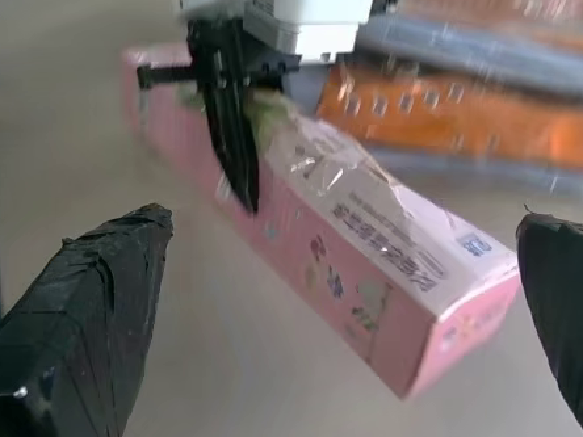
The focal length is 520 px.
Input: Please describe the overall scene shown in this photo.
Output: A long carton with small printed decorations and lettering lies diagonally on a plain, pale surface. Behind it is a blurred orange strip with a row of holes, next to greyish bands. Two black-wrapped gripper fingers enter from the left and right edges, and a white and black mechanical part extends down from the top.
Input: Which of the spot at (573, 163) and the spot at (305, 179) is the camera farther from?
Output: the spot at (573, 163)
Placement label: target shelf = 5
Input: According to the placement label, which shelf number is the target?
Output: The target shelf is number 5.
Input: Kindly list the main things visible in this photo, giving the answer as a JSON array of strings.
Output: ["long pink box", "orange strip with holes", "greyish bands", "black-wrapped gripper fingers", "white and black mechanical part", "pale surface"]
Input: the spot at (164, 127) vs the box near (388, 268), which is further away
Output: the spot at (164, 127)
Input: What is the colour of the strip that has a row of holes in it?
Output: The strip with the row of holes is orange.
